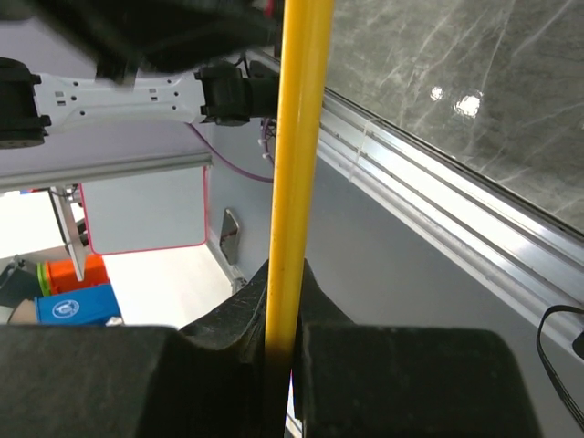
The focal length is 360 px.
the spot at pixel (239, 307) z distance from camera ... 0.088 meters
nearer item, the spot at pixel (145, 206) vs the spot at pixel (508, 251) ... the spot at pixel (508, 251)
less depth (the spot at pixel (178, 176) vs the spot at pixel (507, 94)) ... the spot at pixel (507, 94)
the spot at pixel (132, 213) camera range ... 0.909 meters
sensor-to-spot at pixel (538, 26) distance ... 0.287 meters
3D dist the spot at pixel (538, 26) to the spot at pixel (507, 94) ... 0.054 meters
